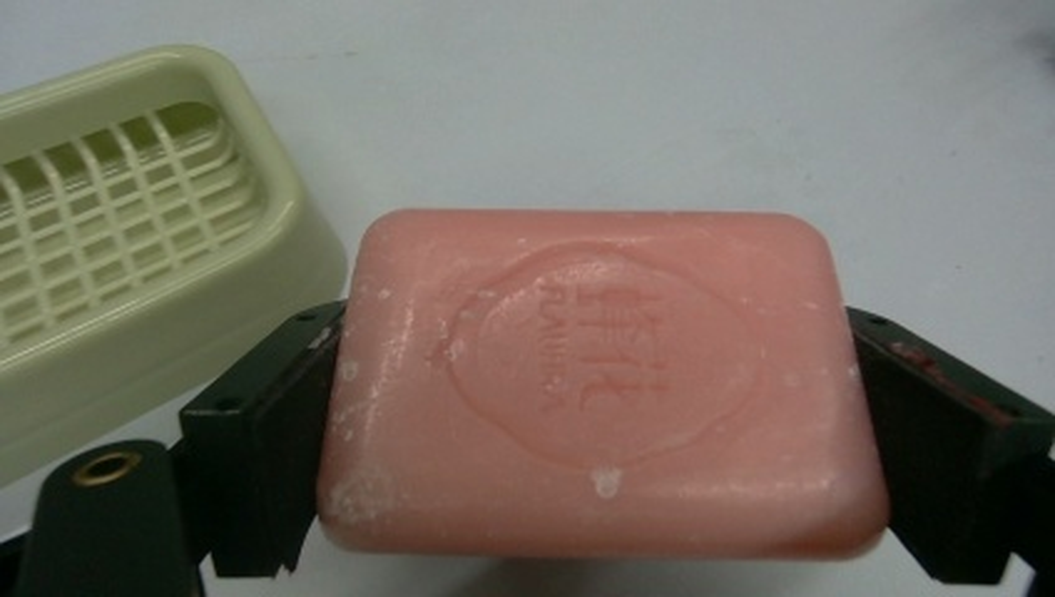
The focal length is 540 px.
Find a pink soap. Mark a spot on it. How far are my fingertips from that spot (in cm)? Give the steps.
Where the fingertips would meet: at (573, 334), depth ≈ 11.4 cm
Pink soap: at (598, 404), depth ≈ 6.4 cm
Ahead = object depth - fingertip depth = 6.4 - 11.4 = -5.0 cm
Right of the fingertips ≈ -0.1 cm
Down from the fingertips ≈ 0.5 cm
Straight-line distance = sqrt(ahead^2 + right^2 + down^2) = sqrt((-5.0)^2 + (-0.1)^2 + 0.5^2) = 5.0 cm
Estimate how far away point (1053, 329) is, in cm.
14.8
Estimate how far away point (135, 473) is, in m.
0.058
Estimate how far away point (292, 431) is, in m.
0.066
